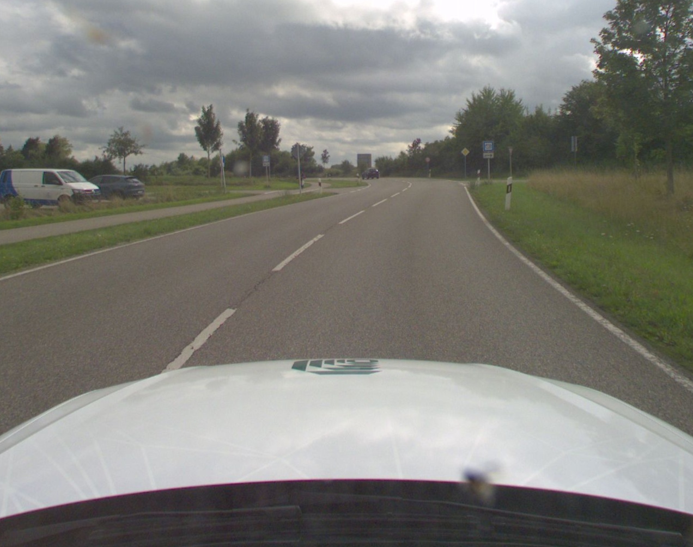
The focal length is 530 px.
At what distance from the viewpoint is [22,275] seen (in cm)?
742

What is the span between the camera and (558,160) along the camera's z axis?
4930cm

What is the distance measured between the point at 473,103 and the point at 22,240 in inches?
2038

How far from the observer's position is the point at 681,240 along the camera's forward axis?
33.1 feet

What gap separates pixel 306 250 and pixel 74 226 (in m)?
10.7

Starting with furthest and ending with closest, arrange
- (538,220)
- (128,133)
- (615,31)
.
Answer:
(128,133), (615,31), (538,220)

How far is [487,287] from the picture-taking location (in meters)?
6.67

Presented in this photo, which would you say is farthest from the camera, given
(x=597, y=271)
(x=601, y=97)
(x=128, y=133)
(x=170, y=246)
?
(x=128, y=133)

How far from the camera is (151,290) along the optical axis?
6434mm

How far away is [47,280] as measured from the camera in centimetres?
704

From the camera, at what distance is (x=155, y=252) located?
940 centimetres

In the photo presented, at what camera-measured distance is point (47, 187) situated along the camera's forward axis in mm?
23673

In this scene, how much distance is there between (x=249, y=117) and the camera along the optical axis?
48036mm

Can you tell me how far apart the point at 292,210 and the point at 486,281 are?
11.9 metres

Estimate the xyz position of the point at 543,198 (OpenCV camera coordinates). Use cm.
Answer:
(738, -281, 2000)

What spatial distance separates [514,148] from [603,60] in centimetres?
2847

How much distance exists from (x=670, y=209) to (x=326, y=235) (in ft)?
27.8

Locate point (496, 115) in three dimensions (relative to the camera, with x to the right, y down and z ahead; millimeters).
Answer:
(16349, -16993, 56066)

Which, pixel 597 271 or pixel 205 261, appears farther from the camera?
pixel 205 261

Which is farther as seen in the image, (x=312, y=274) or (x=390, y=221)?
(x=390, y=221)

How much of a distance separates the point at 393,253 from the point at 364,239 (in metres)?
1.74

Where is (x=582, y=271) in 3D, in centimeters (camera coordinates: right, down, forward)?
(304, -6, 709)

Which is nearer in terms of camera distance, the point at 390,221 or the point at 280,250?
the point at 280,250
